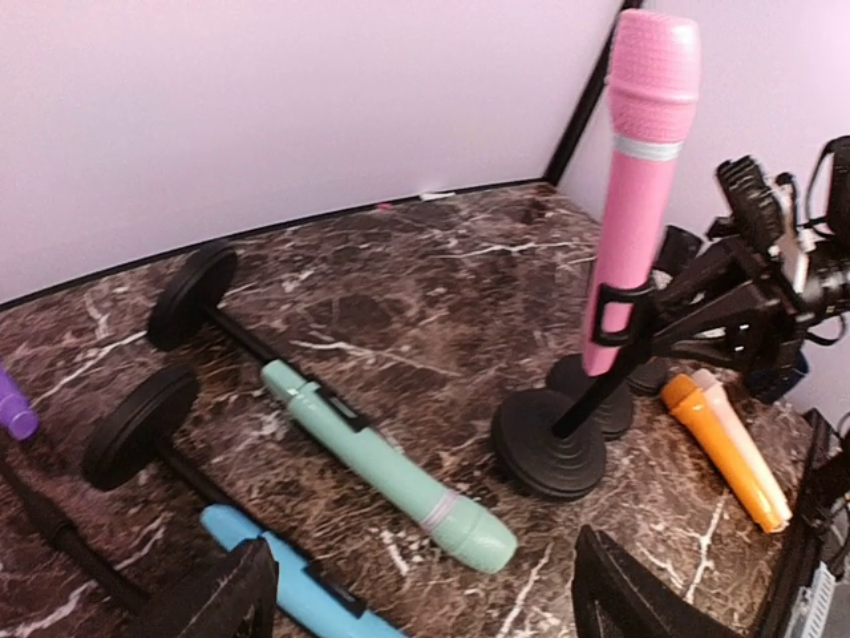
To get the pink mic sharp after focusing on the teal microphone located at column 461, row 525, would the focus have to move farther out?
=> no
With x increasing rightward in the image, would sorting the list [the pink mic, the teal microphone] by ascending x leave it unchanged?
=> no
Does nudging the pink mic on its left side, as the camera sees it, move it closer or farther, relative to the teal microphone?
=> farther
Using a camera frame where z increases straight out from the lens, is the z value of the teal microphone smaller than that of the pink mic?
=> no
In OpenGL-style texture coordinates with v = 0 at the bottom of the image, which has the greater v, the pink mic or the teal microphone?
=> the pink mic
